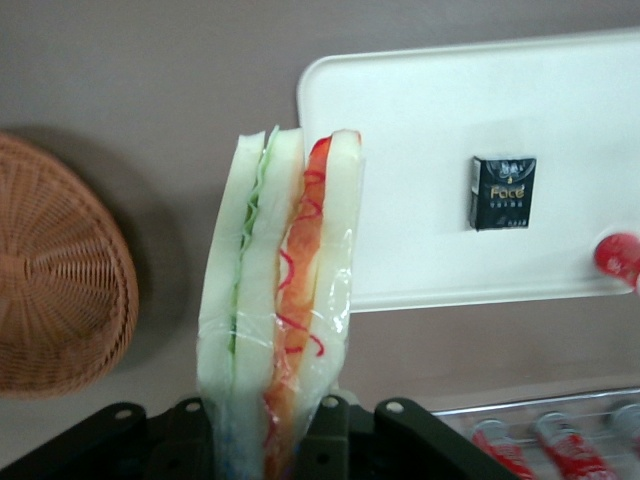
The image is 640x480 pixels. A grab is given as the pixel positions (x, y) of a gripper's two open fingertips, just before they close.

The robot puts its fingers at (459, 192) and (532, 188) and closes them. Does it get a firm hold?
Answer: Yes

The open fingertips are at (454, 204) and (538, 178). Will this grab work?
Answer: Yes

